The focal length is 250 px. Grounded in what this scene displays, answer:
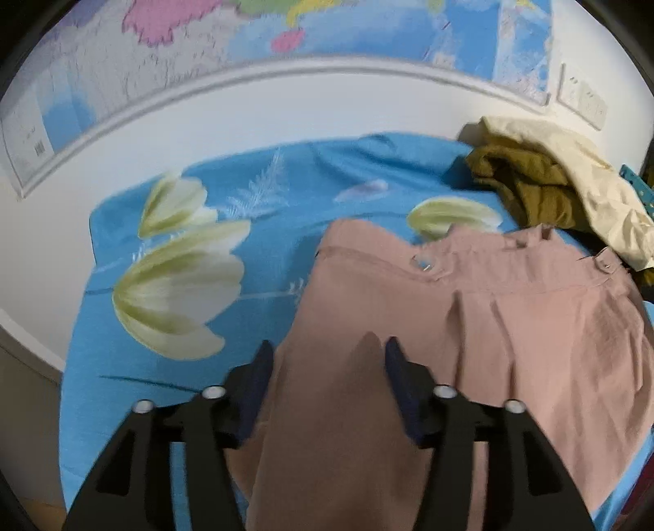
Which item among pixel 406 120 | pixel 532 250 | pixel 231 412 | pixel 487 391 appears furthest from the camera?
pixel 406 120

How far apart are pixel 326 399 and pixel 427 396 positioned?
0.050 metres

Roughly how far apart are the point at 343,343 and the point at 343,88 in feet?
0.898

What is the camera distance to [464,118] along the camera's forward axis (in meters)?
0.262

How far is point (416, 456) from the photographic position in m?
0.088

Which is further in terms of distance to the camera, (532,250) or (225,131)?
(225,131)

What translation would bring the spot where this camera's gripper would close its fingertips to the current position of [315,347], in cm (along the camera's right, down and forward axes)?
(-0.6, -0.1, -0.5)

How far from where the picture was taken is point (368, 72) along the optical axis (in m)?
0.212

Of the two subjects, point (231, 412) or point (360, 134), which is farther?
point (360, 134)

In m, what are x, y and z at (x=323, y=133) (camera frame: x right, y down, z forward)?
(-0.005, -0.182, 0.271)

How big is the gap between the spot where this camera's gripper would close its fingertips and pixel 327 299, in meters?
0.028

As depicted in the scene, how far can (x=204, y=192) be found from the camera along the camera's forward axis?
0.273 metres

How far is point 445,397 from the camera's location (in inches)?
2.80

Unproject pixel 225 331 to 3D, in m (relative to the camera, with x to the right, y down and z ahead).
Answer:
(-0.076, 0.037, 0.174)

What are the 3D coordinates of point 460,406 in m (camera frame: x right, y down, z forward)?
(0.043, 0.041, 0.066)

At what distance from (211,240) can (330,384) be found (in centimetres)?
19.1

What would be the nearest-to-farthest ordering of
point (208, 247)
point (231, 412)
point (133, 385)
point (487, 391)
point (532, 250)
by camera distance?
1. point (231, 412)
2. point (487, 391)
3. point (133, 385)
4. point (532, 250)
5. point (208, 247)

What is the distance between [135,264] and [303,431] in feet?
0.819

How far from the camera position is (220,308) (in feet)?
0.611

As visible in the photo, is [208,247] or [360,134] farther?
[360,134]

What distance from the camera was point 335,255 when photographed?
0.162 m

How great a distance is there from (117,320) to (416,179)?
386 millimetres

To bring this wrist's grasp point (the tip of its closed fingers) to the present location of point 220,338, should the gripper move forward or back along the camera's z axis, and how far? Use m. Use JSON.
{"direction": "forward", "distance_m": 0.040}

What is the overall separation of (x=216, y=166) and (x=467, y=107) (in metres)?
0.347

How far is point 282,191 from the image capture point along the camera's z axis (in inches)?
11.35

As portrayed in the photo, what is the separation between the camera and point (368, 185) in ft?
0.951

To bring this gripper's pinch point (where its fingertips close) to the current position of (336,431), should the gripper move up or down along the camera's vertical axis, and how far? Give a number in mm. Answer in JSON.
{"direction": "down", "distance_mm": 32}
